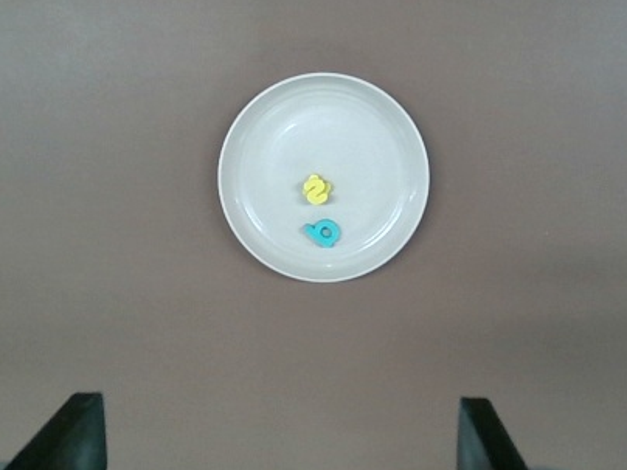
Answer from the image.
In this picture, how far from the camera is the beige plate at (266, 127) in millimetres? Around 569mm.
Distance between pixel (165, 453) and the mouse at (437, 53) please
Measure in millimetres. No mouse in this image.
